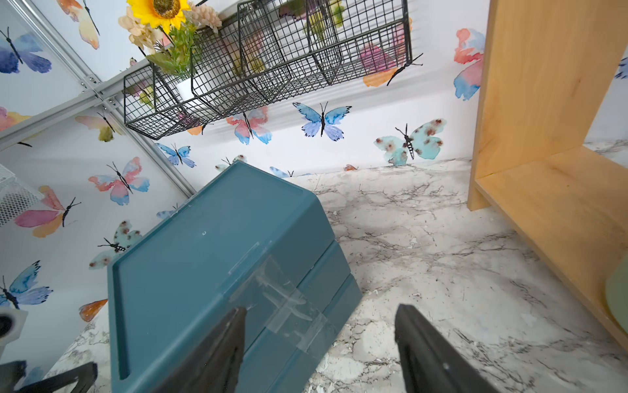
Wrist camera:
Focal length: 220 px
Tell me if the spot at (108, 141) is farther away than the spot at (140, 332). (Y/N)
Y.

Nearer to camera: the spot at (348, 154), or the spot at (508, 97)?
The spot at (508, 97).

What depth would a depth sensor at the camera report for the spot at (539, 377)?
23.7 cm.

